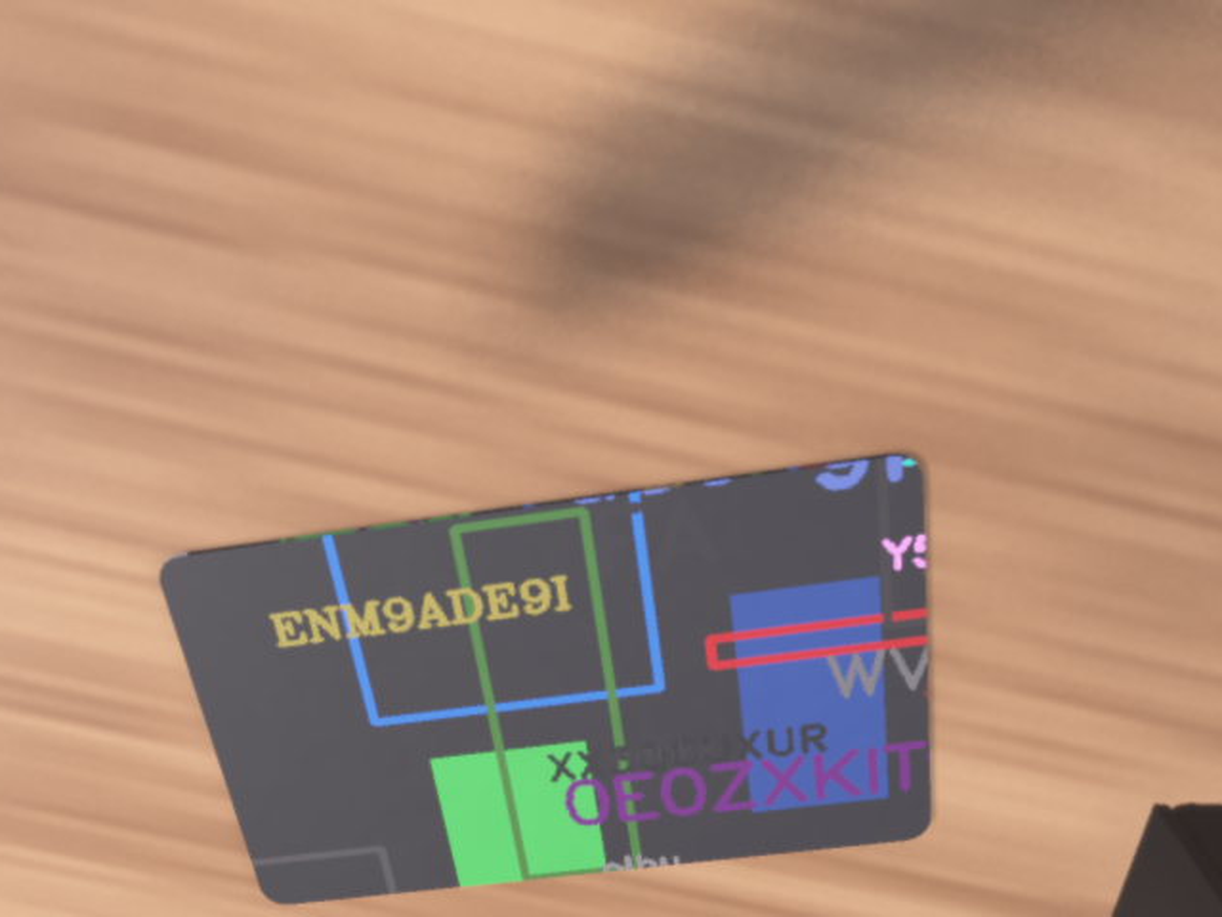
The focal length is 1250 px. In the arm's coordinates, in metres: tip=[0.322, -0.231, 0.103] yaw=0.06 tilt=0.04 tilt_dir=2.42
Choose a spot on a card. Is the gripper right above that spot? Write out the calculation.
Card: at (571, 682)
Going straight down, the gripper lands at: (518, 502)
Error right in the image ≈ 0.008 m
Error up in the image ≈ -0.023 m
Image right, in the arm's axes = (cos(yaw), sin(yaw)) = (cos(0.06), sin(0.06)) = (0.998, 0.060)
Image up, in the arm's axes = (-sin(yaw), cos(yaw)) = (-0.060, 0.998)
Move = error right · image right + error up · image up = 0.008 · (0.998, 0.060) + (-0.023) · (-0.060, 0.998) = (0.009, -0.022) m
Target = tip + move = (0.322, -0.231) + (0.009, -0.022) = (0.331, -0.253) m
Length of the move = √(0.009² + (-0.022)²) = 0.024 m
Lined up (within 0.02 m)? 0.024 ≥ 0.02, so no
